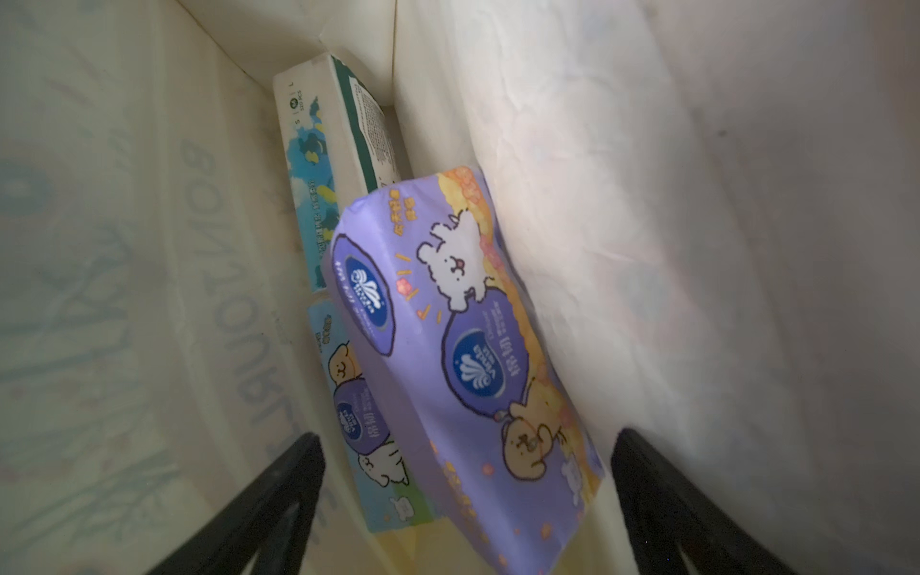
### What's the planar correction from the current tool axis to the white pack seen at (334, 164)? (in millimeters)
left by 77, up by 60

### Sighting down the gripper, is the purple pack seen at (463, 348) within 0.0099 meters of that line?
no

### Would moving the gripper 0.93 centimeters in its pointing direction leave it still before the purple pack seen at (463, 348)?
yes

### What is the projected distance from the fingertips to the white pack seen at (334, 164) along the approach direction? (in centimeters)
13.0

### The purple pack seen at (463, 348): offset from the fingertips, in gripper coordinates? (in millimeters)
left by 3, up by 22, forward by 23

